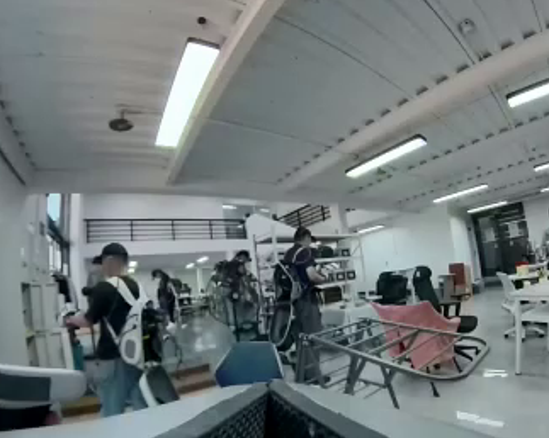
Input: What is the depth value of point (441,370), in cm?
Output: about 205.7 cm
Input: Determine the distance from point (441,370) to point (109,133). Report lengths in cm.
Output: about 424.5 cm
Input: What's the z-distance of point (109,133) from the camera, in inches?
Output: about 95.0 in
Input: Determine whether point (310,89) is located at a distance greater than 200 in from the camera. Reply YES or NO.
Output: NO
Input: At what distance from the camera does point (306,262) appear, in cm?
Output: about 250.2 cm
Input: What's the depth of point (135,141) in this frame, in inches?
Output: about 105.5 in
